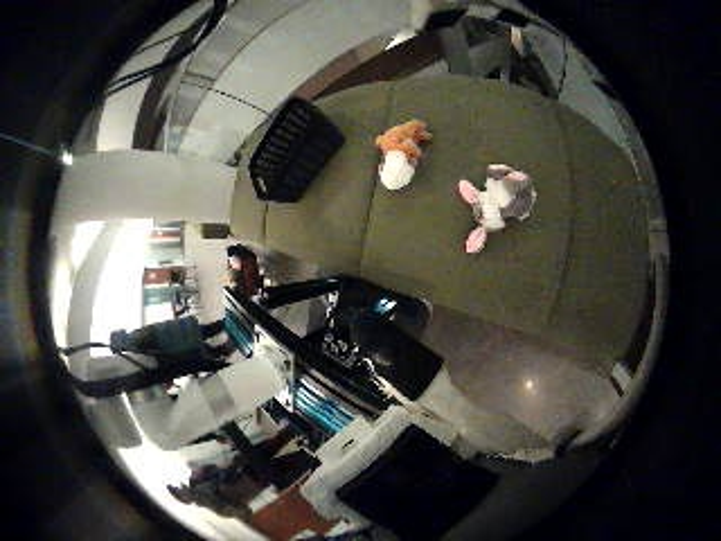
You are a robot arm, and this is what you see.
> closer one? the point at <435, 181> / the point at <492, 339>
The point at <435, 181>.
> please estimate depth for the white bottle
White bottle not found.
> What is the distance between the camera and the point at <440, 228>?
Around 15.2 in.
